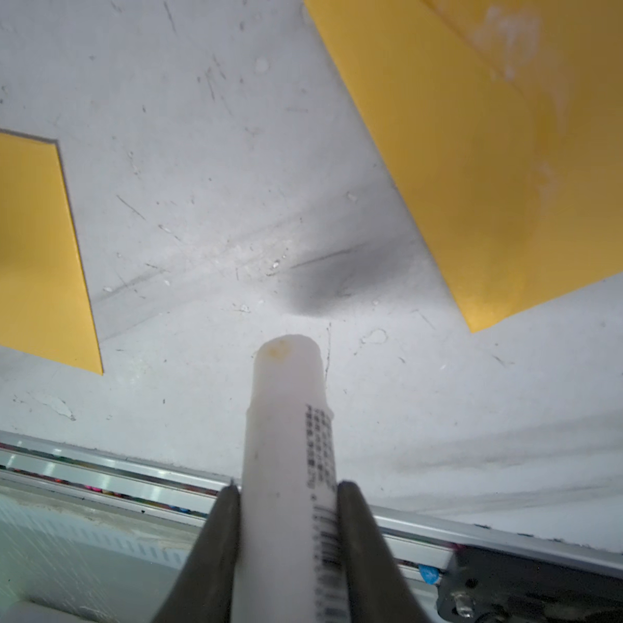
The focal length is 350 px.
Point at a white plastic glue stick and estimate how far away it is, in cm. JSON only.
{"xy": [289, 587], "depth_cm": 6.3}
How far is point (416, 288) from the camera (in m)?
0.126
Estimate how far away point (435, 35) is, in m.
0.089
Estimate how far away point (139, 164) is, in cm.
12.5
